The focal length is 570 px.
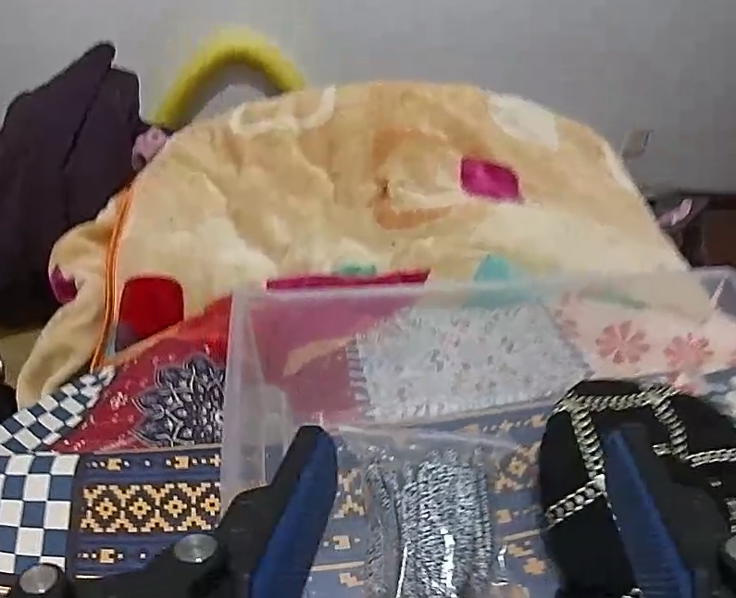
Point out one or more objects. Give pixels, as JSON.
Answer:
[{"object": "clear bag", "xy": [429, 534]}, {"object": "clear plastic bin", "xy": [279, 363]}]

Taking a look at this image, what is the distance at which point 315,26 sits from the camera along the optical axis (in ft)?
4.464

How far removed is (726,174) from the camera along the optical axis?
1.877 metres

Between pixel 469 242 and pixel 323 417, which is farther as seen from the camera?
pixel 469 242

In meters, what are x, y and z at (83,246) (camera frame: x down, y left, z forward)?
(-0.059, 0.336, 0.608)

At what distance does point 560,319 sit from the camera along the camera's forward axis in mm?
273

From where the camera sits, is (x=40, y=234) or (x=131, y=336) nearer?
(x=131, y=336)

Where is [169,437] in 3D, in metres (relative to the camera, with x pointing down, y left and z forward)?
(0.085, 0.126, 0.334)

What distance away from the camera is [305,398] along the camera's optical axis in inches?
11.04

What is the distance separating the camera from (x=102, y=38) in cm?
126.6

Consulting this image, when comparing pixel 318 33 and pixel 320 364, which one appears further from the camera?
pixel 318 33

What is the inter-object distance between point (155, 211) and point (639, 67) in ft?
5.088

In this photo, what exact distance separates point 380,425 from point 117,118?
0.693m

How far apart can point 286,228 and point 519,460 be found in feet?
1.532

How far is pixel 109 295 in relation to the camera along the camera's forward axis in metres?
0.560

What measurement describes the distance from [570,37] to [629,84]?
0.928ft

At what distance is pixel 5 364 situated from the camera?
66.2cm

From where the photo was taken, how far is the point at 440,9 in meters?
1.379
